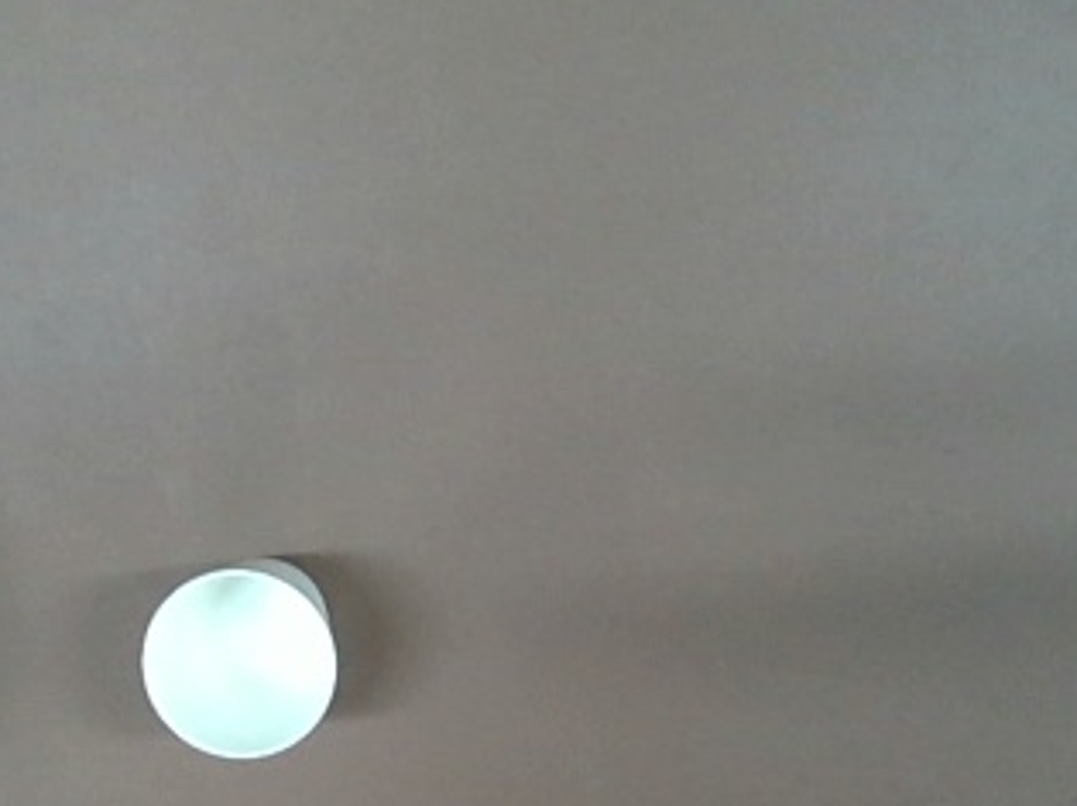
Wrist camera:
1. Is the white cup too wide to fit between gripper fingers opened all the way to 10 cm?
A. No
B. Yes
A.
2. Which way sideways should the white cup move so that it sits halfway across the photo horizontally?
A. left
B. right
B.
